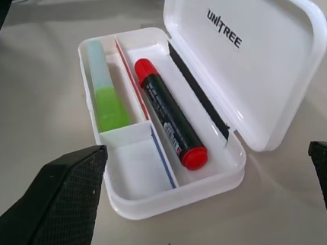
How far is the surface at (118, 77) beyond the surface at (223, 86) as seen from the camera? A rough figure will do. 48 millimetres
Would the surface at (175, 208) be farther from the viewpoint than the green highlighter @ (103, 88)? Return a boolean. false
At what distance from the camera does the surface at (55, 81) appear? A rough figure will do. 249 millimetres
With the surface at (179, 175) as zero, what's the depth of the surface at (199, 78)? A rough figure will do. 47 millimetres
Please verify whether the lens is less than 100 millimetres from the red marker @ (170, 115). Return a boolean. false
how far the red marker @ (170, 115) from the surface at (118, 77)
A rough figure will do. 75 millimetres
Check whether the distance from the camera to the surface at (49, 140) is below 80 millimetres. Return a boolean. false
